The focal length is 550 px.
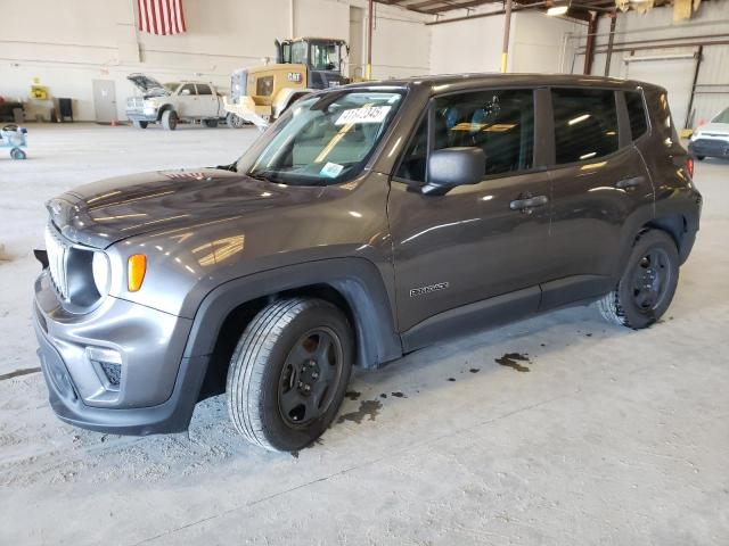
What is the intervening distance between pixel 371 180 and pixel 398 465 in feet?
3.88

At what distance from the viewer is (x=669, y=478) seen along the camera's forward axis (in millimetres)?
2166

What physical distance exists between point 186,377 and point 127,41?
2564cm

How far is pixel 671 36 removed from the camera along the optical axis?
2325 centimetres

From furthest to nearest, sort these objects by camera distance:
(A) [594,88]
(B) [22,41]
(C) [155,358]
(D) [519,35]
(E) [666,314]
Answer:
(D) [519,35]
(B) [22,41]
(E) [666,314]
(A) [594,88]
(C) [155,358]

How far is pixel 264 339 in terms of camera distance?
209 centimetres

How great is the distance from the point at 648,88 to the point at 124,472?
3603 mm

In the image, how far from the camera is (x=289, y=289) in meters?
2.19

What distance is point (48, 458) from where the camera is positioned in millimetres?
2248

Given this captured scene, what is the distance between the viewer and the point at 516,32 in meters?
26.4

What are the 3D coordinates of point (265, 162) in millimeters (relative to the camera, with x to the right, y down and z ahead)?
(-520, -587, 2930)

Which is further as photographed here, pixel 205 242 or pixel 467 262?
pixel 467 262

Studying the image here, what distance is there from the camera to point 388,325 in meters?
2.39

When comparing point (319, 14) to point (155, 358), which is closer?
point (155, 358)

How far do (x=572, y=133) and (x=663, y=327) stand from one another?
1.55 metres

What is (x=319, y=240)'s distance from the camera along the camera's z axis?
7.02 feet

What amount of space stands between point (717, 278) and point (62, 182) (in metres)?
8.79

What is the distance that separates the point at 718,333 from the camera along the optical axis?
3.57 meters

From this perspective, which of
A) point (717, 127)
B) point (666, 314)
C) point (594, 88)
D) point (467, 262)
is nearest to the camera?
point (467, 262)

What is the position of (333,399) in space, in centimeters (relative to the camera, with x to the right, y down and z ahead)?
(-14, 55, 242)

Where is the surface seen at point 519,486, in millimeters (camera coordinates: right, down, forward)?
(596, 819, 2127)

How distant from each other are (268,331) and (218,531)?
0.71 metres

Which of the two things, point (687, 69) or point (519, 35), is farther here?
point (519, 35)
